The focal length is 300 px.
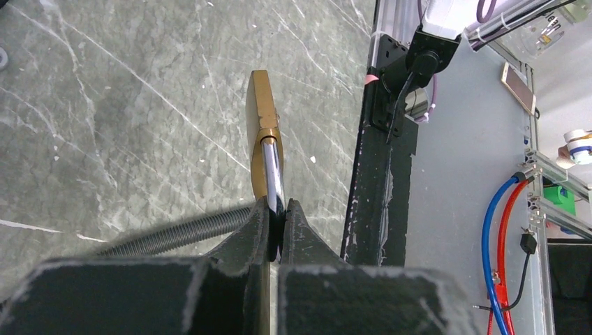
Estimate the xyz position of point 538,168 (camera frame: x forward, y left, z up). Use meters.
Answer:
(0.733, -0.599, 0.002)

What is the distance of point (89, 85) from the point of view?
0.331 metres

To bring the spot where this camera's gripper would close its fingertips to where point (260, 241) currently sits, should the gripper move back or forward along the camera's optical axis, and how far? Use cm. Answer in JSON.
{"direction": "back", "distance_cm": 5.8}

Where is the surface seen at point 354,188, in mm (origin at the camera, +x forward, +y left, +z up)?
(474, -93, -30)

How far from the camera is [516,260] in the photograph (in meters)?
0.632

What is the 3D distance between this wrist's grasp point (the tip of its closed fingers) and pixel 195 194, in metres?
0.239

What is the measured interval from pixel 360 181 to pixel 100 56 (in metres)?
0.386

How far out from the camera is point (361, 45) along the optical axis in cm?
55.1

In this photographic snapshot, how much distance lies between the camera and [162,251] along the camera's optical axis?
0.316 m

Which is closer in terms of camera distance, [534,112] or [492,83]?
[492,83]

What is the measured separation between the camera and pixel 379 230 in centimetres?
47.8

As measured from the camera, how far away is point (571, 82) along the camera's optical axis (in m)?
1.210

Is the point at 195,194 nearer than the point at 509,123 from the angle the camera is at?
Yes

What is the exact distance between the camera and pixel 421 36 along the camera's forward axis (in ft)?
1.413

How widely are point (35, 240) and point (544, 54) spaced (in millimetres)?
1326

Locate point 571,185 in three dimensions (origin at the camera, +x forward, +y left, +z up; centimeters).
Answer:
(79.4, -73.6, -4.4)

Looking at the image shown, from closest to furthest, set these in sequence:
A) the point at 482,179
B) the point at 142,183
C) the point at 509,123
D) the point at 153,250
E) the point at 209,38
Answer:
the point at 153,250
the point at 142,183
the point at 209,38
the point at 482,179
the point at 509,123

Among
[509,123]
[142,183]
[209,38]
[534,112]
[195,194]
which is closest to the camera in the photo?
[142,183]

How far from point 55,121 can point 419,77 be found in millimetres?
487

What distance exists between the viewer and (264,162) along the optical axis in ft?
0.447

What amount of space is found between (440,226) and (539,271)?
330 millimetres

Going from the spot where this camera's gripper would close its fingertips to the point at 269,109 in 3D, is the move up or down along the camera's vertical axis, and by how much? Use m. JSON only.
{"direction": "up", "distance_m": 0.047}

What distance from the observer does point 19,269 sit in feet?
0.896

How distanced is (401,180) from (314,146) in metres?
0.175

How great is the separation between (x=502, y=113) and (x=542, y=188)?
0.693ft

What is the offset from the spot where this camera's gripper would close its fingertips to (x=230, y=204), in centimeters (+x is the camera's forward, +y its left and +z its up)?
(22.8, 7.4, -2.7)

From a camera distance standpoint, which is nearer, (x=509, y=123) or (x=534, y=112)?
(x=509, y=123)
